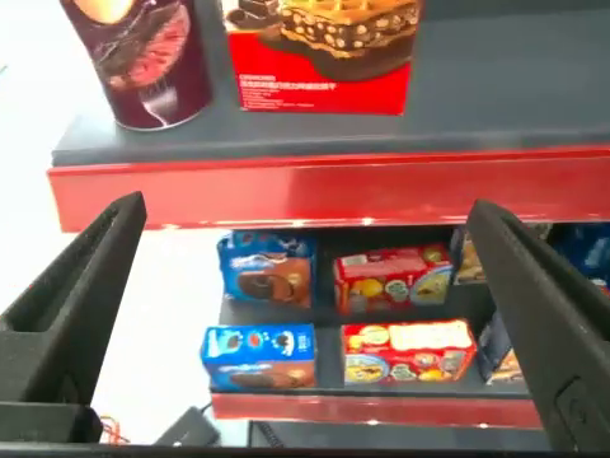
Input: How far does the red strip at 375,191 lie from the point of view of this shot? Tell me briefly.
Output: About 22.2 cm.
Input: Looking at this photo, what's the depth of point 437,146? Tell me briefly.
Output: Estimated at 21.7 cm.
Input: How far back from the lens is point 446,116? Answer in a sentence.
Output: I'd estimate 22.8 cm.
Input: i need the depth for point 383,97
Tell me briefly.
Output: Maybe 22.2 cm.
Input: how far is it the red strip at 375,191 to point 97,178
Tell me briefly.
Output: Estimated: 15.0 cm.
